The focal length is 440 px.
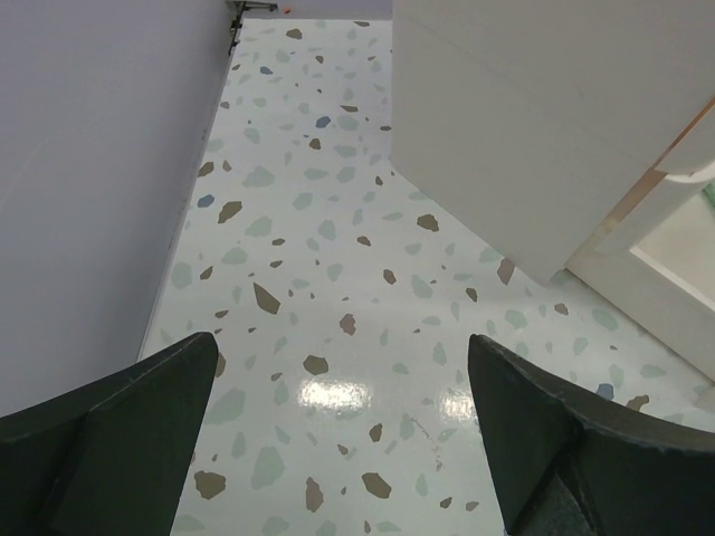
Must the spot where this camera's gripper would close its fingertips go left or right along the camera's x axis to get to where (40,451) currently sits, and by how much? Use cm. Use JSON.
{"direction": "left", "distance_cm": 4.2}

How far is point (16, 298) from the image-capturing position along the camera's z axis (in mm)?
263

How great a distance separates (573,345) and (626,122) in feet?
0.589

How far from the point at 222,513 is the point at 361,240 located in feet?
0.724

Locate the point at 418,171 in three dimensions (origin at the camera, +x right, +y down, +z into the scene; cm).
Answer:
(4.4, -8.2, 35.9)

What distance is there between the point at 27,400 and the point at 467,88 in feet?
1.098

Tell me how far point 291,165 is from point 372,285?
13.9 centimetres

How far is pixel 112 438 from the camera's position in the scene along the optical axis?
86 mm

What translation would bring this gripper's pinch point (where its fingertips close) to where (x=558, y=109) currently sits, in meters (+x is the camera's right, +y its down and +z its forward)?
(0.103, -0.104, 0.065)

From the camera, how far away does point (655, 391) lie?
302mm

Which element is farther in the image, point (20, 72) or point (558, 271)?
point (558, 271)

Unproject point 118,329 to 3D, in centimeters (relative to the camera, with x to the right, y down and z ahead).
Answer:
(-20.4, 4.9, 35.9)

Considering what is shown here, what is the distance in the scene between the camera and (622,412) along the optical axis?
0.083 metres

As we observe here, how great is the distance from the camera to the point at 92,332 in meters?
0.329

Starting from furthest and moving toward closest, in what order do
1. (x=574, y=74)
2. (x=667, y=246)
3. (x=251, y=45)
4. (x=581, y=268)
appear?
(x=251, y=45)
(x=667, y=246)
(x=581, y=268)
(x=574, y=74)

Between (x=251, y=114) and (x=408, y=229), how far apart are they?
0.644ft

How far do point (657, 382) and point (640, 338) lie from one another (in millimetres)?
32

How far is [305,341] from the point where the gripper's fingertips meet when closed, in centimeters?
18.8

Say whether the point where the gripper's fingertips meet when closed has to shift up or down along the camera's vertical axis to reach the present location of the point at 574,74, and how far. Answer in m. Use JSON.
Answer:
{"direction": "up", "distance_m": 0.113}

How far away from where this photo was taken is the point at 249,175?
39.3 cm

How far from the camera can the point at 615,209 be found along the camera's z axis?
0.234 meters

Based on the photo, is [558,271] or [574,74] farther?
[558,271]

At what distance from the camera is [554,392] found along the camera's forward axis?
93 mm

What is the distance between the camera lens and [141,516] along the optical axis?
0.320ft

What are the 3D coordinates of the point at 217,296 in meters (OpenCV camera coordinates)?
(-0.118, 0.020, 0.349)

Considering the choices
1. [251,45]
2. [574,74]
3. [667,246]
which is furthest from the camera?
[251,45]
